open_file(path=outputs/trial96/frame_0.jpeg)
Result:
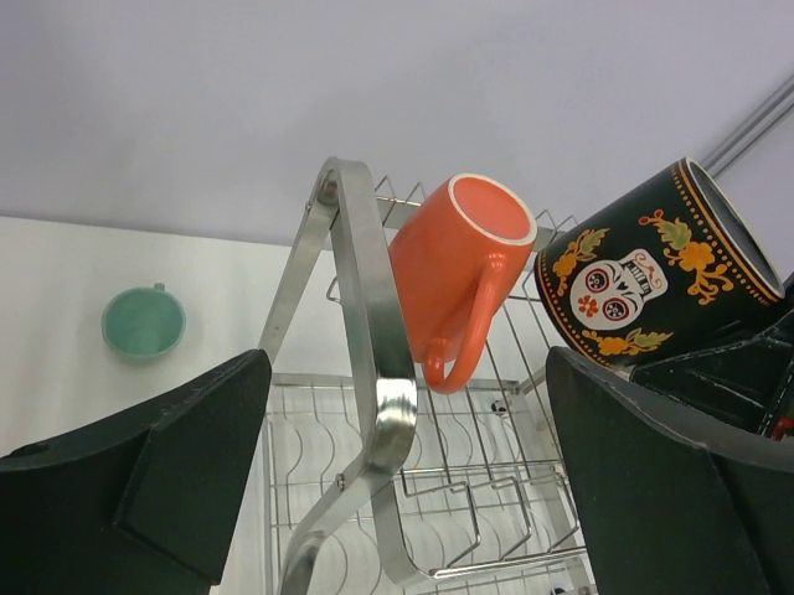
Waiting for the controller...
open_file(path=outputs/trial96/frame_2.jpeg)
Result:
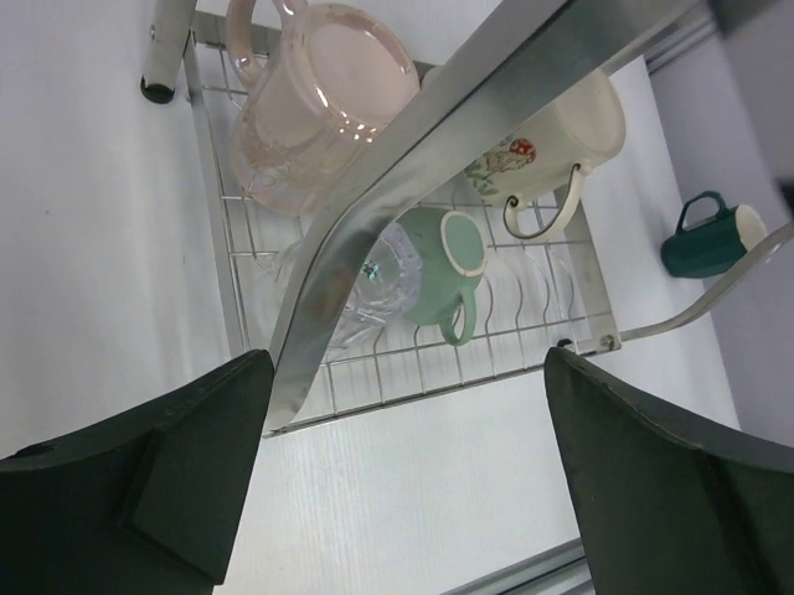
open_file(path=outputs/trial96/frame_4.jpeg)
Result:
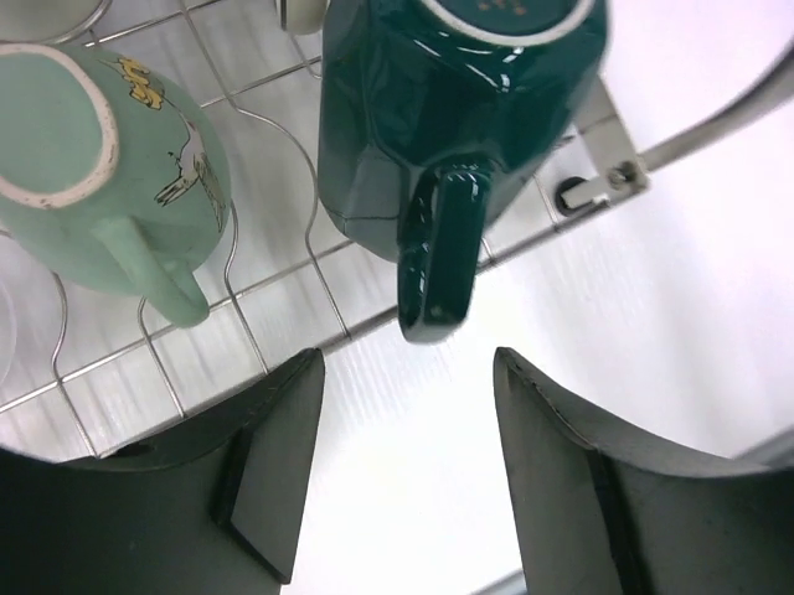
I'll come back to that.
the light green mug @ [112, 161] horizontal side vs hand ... left
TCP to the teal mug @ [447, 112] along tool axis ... 3 cm
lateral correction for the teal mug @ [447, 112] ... 1 cm right
